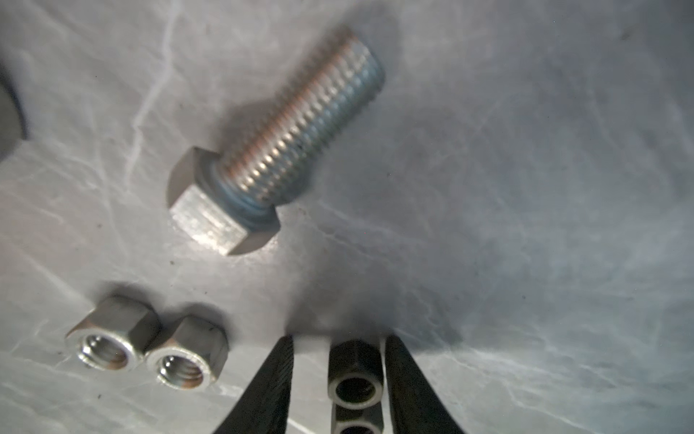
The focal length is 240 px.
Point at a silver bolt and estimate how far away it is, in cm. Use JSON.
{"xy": [227, 190], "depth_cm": 5.1}
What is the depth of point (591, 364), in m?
0.098
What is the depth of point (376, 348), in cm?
9.7
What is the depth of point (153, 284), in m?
0.087
